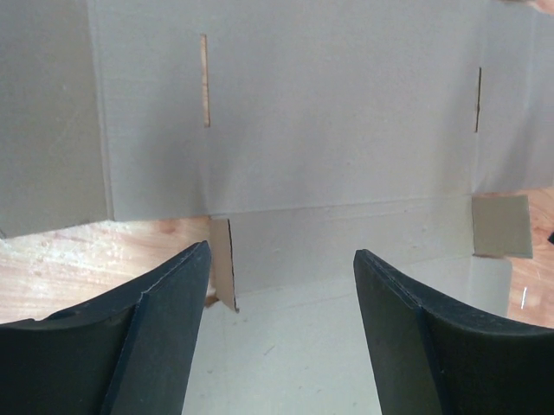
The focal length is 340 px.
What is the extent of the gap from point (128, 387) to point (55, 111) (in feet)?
0.61

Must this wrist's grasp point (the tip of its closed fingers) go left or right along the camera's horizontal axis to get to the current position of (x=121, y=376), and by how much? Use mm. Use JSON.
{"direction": "left", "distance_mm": 33}

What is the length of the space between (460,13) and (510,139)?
0.14 m

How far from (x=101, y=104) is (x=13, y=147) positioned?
54 millimetres

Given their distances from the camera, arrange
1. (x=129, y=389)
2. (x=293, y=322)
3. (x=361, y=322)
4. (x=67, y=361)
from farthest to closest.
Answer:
(x=361, y=322)
(x=293, y=322)
(x=129, y=389)
(x=67, y=361)

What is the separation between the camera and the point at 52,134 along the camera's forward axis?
7.75 inches

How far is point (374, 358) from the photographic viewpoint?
11.6 centimetres

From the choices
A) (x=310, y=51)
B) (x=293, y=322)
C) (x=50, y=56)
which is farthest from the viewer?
(x=293, y=322)

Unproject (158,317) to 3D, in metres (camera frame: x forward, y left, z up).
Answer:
(0.092, 0.034, -0.029)

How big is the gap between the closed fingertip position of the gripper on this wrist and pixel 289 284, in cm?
12.5

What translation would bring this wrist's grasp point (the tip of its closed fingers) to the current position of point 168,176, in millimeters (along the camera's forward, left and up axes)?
(75, 75, 41)

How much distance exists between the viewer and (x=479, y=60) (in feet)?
1.04

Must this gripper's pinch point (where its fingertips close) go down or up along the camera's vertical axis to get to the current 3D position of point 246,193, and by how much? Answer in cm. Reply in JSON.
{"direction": "up", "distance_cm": 3.1}

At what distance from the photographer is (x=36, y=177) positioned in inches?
7.74

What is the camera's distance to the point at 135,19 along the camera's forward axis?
20.6 cm

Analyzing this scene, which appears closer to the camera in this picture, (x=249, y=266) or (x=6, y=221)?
(x=6, y=221)

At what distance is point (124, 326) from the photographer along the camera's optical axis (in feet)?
0.24

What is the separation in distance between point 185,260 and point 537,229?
41.7 cm

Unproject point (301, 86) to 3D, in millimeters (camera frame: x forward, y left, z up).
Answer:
(252, -14, 92)

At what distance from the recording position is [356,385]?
307 mm

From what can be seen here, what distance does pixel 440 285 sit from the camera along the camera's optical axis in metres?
0.33

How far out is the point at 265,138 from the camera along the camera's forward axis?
0.808 feet

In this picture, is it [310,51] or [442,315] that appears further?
[310,51]

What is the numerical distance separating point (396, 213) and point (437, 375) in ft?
0.80

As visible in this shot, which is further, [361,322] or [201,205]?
[361,322]

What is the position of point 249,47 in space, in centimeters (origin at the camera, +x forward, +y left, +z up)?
(23.4, 2.3, 11.4)

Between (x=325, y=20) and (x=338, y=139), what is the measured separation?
0.09 metres
